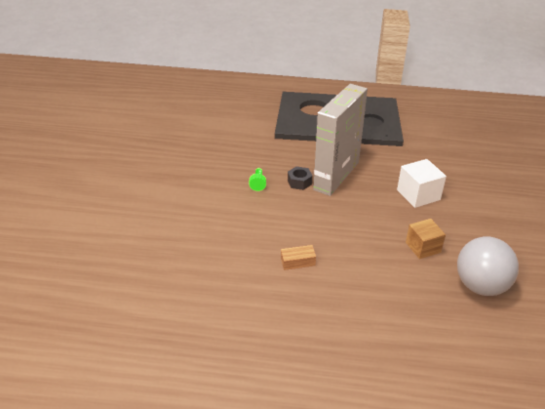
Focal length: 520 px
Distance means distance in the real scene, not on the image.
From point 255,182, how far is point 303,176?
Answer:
7.5 cm
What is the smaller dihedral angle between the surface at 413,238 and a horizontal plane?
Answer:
89°
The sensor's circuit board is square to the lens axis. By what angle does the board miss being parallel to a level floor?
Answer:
50°
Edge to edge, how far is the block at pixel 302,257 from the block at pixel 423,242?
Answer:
12.3 cm
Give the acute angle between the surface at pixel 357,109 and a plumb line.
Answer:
0°
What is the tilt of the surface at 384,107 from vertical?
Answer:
90°
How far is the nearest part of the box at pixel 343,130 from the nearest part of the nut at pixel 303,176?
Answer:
0.8 cm
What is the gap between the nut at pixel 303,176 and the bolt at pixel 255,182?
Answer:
3.3 cm
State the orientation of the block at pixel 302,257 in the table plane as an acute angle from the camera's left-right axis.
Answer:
10°
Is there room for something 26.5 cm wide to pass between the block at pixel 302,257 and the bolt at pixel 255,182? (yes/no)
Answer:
no
